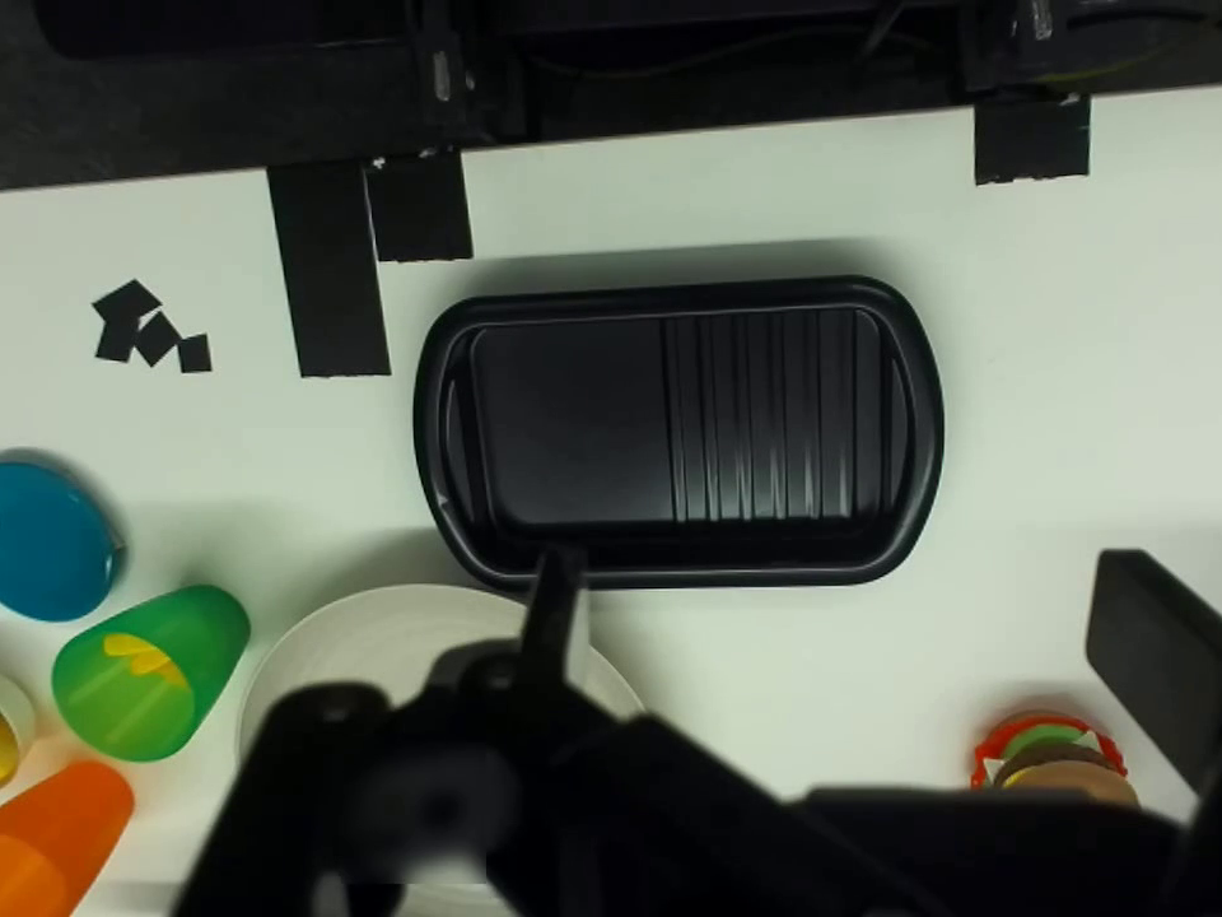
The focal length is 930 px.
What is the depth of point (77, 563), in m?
0.54
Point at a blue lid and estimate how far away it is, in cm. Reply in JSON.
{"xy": [35, 539], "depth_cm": 53.4}
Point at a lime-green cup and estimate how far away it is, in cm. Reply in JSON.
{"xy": [143, 670], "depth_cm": 47.1}
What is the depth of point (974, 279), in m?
0.44
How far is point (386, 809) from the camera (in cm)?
10.6
